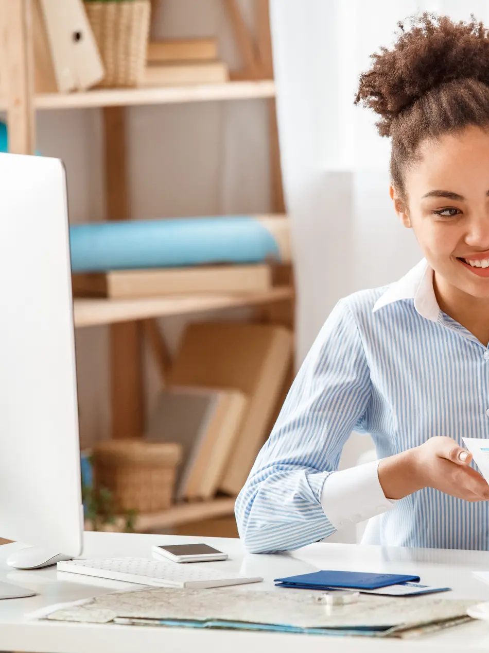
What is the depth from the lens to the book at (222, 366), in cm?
639.4
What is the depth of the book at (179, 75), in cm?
608.5
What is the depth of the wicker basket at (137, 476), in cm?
593.5
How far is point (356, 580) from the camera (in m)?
3.722
